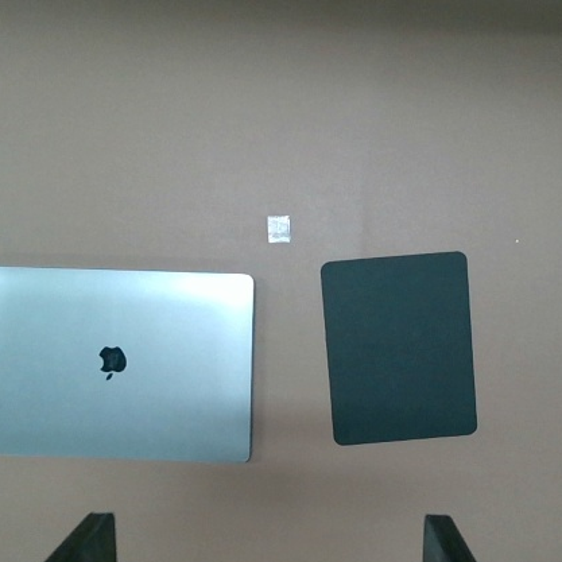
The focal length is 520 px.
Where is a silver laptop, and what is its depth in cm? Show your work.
Location: (108, 363)
Edge pixels: (112, 457), (118, 271)
Size in pixels = √((118 − 112)² + (457 − 271)²) = 186 px
Real size ≈ 20.8 cm
Distance = focal length × real size / size in pixels = 520 × 20.8 / 186 = 58.2 cm
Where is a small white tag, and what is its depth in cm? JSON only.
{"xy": [276, 223], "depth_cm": 57.9}
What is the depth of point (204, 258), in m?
0.581
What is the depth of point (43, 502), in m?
0.598
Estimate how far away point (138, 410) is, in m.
0.581
